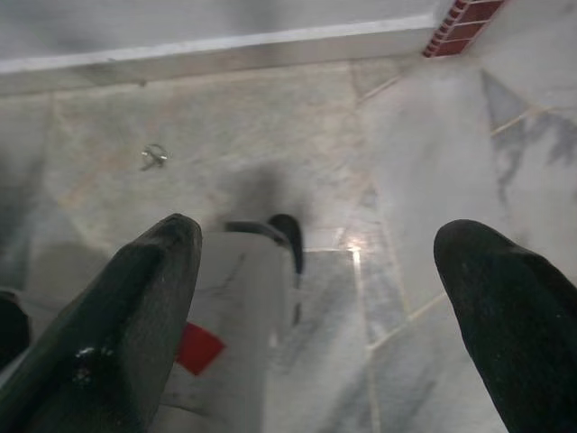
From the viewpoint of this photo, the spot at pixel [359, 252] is 62.9 centimetres away.
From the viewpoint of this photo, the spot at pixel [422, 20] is 54.4 centimetres away.
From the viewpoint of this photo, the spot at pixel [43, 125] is 67.1 centimetres away.
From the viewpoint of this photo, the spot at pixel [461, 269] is 8.7 centimetres away.
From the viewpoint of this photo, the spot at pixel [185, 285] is 9.0 centimetres away.
